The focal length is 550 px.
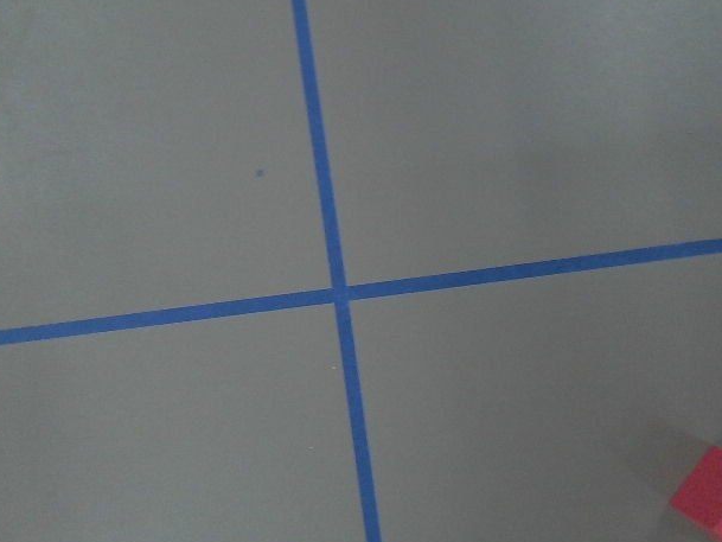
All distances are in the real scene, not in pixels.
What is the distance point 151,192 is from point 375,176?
16.0 centimetres

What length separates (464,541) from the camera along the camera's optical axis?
0.363m

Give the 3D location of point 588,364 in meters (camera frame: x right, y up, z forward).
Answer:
(0.152, -0.063, 0.367)

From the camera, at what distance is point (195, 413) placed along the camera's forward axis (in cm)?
37.9

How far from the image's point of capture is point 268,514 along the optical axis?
1.217 ft

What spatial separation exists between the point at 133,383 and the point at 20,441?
3.55 inches

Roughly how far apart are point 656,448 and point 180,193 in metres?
0.367

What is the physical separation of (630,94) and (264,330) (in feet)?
0.985

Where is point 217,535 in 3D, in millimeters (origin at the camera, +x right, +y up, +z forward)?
(-97, -180, 372)

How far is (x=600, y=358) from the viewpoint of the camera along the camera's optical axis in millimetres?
367

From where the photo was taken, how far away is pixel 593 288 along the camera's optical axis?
1.216 feet

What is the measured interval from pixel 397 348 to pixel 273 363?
8.6 cm

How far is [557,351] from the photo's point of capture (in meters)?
0.369

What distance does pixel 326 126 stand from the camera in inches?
15.33

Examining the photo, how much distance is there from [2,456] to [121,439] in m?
0.086

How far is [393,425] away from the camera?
14.61 inches

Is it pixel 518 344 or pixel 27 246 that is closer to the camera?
pixel 518 344

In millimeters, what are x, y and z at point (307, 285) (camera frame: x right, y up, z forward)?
(-37, -10, 382)

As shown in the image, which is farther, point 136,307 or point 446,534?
point 136,307

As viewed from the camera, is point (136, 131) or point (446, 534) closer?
point (446, 534)

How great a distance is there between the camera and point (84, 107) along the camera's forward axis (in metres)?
0.400
